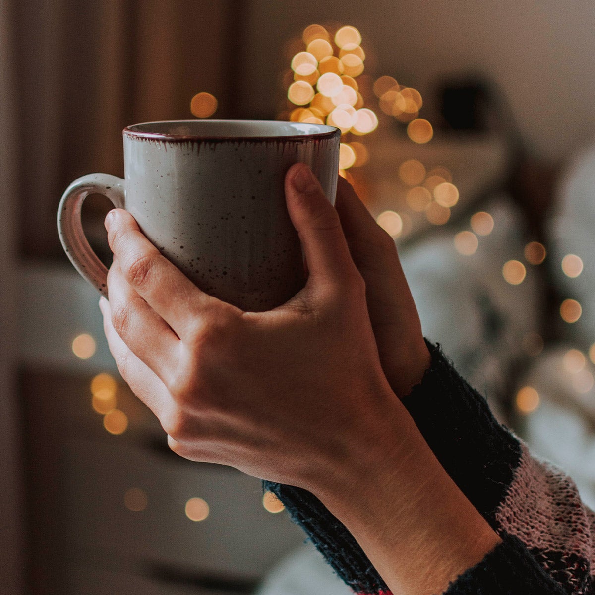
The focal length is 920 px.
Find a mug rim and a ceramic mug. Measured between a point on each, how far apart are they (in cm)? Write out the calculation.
Mug rim: pixel (246, 137), depth ≈ 36.4 cm
Ceramic mug: pixel (210, 203), depth ≈ 37.2 cm
Gap in the image plane ≈ 2.9 cm
Depth gap = 37.2 - 36.4 = 0.8 cm
Straight-line distance = √(gap in the image plane² + depth gap²) = √(2.9² + 0.8²) = 3.0 cm
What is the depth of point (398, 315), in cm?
45.0
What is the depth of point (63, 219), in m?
0.414
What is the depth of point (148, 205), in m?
0.386
